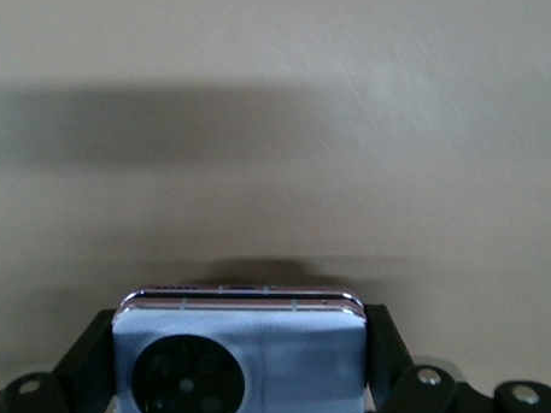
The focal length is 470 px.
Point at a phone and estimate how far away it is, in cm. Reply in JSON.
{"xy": [218, 360], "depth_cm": 12.7}
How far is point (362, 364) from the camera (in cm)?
13.2
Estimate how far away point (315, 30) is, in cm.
16.4
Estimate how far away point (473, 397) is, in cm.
10.7
